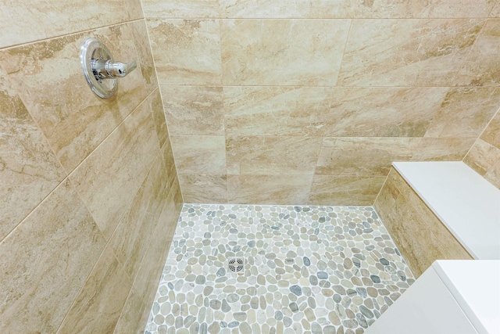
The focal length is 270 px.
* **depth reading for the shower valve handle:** 66.8 cm
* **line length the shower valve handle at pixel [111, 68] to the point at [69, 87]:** 11.2 cm
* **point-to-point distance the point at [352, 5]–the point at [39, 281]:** 116.6 cm
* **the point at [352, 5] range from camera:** 93.4 cm
